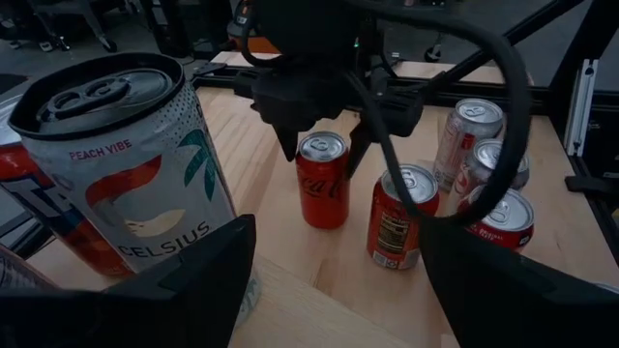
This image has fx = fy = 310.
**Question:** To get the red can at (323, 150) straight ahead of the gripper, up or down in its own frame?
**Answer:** The gripper should go down.

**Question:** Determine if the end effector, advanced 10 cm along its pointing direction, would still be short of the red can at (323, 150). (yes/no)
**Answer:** yes

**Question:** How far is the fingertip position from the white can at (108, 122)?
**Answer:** 82 mm, roughly.

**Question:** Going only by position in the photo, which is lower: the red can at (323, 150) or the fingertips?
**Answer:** In the photo, the fingertips appear lower than the red can at (323, 150).

